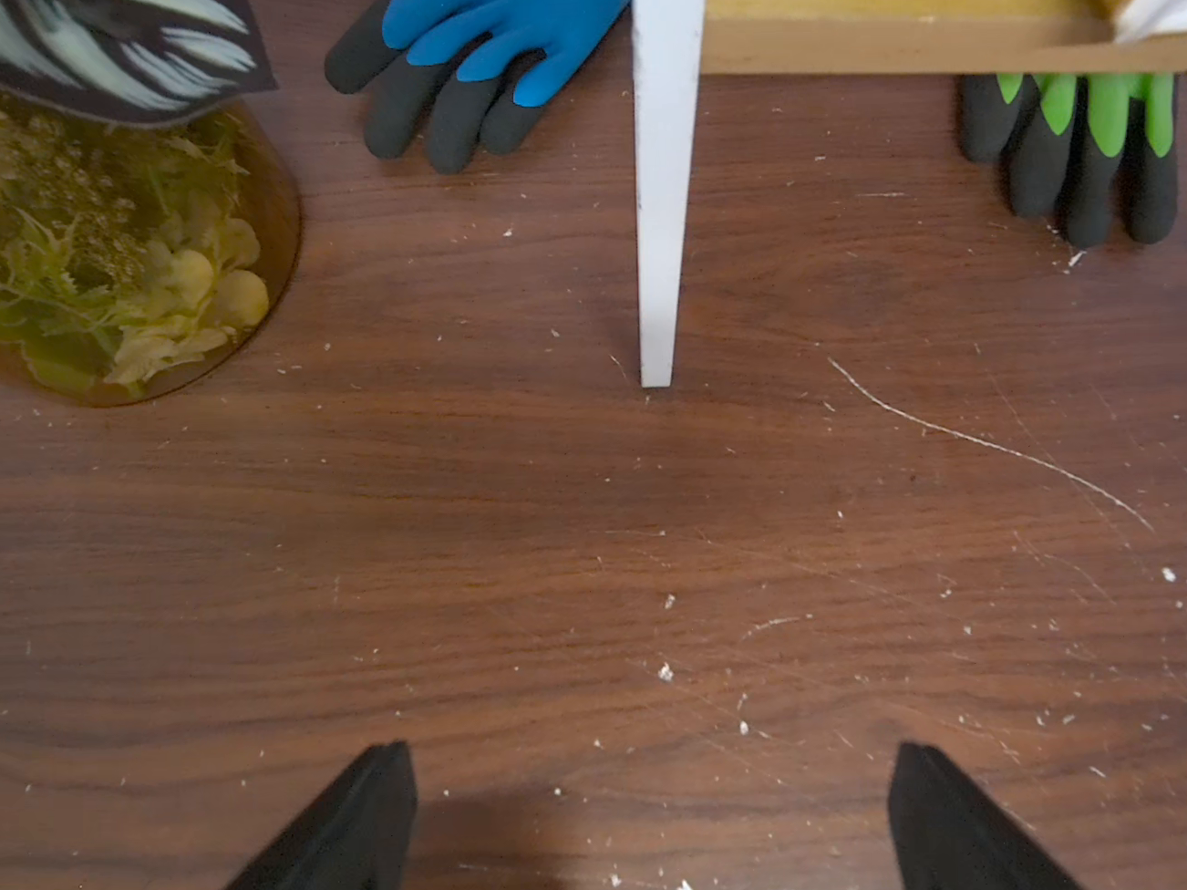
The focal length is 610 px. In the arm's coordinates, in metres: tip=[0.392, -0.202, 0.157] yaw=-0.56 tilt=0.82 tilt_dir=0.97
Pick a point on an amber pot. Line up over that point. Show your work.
Amber pot: at (46, 262)
Going straight down, the gripper lands at: (620, 696)
Error right in the image ≈ -0.181 m
Error up in the image ≈ 0.120 m
Image right, in the arm's axes = (cos(yaw), sin(yaw)) = (cos(-0.56), sin(-0.56)) = (0.847, -0.531)
Image up, in the arm's axes = (-sin(yaw), cos(yaw)) = (0.531, 0.847)
Move = error right × image right + error up × image up = -0.181 × (0.847, -0.531) + 0.120 × (0.531, 0.847) = (-0.090, 0.198) m
Goal = tip + move = (0.392, -0.202) + (-0.090, 0.198) = (0.302, -0.004) m
Length of the move = √((-0.090)² + 0.198²) = 0.217 m
Lined up already (within 0.02 m)? 0.217 ≥ 0.02, so no
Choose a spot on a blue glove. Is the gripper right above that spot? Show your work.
Blue glove: at (501, 6)
Going straight down, the gripper lands at: (620, 696)
Error right in the image ≈ -0.058 m
Error up in the image ≈ 0.277 m
Image right, in the arm's axes = (cos(yaw), sin(yaw)) = (cos(-0.56), sin(-0.56)) = (0.847, -0.531)
Image up, in the arm's axes = (-sin(yaw), cos(yaw)) = (0.531, 0.847)
Move = error right × image right + error up × image up = -0.058 × (0.847, -0.531) + 0.277 × (0.531, 0.847) = (0.098, 0.265) m
Goal = tip + move = (0.392, -0.202) + (0.098, 0.265) = (0.490, 0.063) m
Length of the move = √(0.098² + 0.265²) = 0.283 m
Lined up (within 0.02 m)? 0.283 ≥ 0.02, so no
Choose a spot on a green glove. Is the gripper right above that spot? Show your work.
Green glove: at (1078, 148)
Going straight down, the gripper lands at: (620, 696)
Error right in the image ≈ 0.205 m
Error up in the image ≈ 0.213 m
Image right, in the arm's axes = (cos(yaw), sin(yaw)) = (cos(-0.56), sin(-0.56)) = (0.847, -0.531)
Image up, in the arm's axes = (-sin(yaw), cos(yaw)) = (0.531, 0.847)
Move = error right × image right + error up × image up = 0.205 × (0.847, -0.531) + 0.213 × (0.531, 0.847) = (0.287, 0.072) m
Goal = tip + move = (0.392, -0.202) + (0.287, 0.072) = (0.679, -0.130) m
Length of the move = √(0.287² + 0.072²) = 0.296 m
Lined up (within 0.02 m)? 0.296 ≥ 0.02, so no
